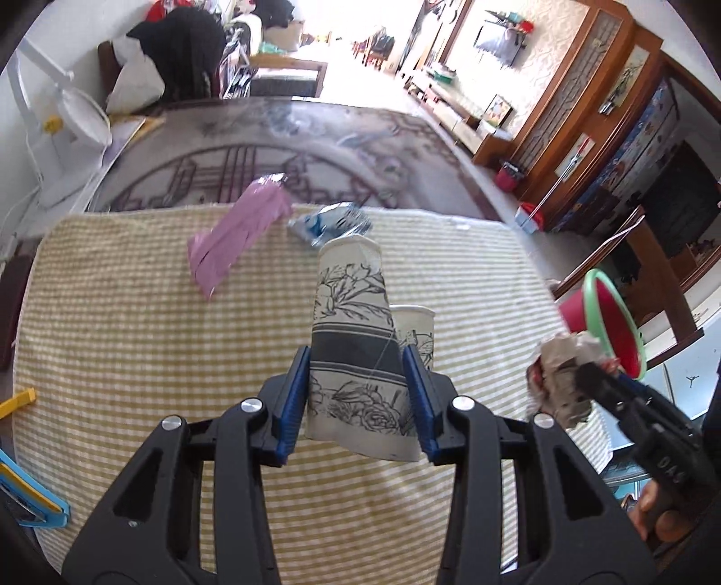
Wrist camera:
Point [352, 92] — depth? About 103.6 in.
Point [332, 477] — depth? About 7.2 in.
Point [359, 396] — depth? About 3.5 in.
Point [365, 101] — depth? About 100.4 in.
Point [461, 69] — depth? About 102.4 in.
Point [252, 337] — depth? About 9.1 in.
